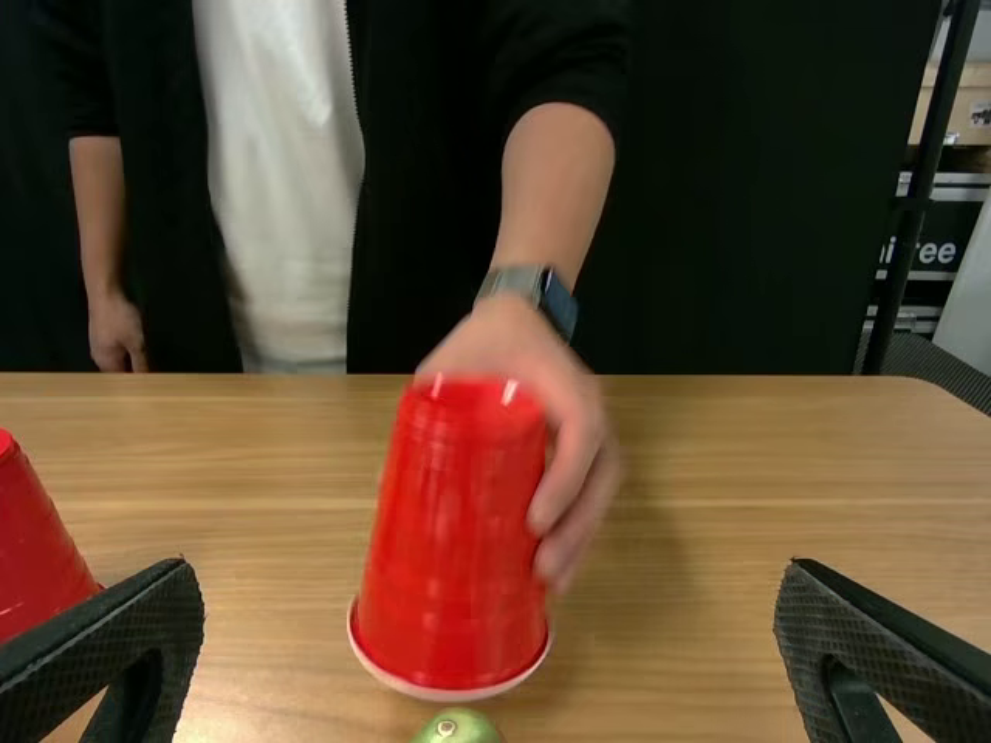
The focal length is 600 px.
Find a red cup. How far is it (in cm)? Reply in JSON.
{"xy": [449, 618], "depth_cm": 25.0}
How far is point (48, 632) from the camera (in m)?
0.068
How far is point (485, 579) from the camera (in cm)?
24.9
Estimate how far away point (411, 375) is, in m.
0.643
